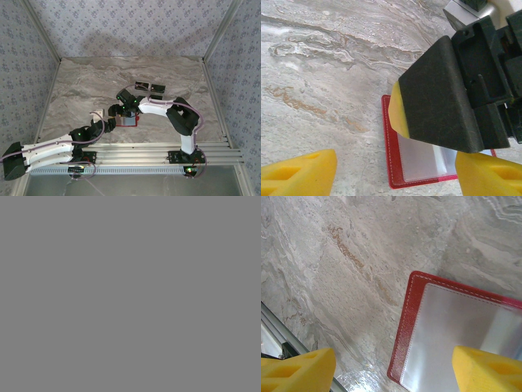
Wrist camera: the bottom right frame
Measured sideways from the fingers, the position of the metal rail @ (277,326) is 274 mm to the left.
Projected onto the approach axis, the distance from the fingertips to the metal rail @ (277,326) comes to 239 mm.
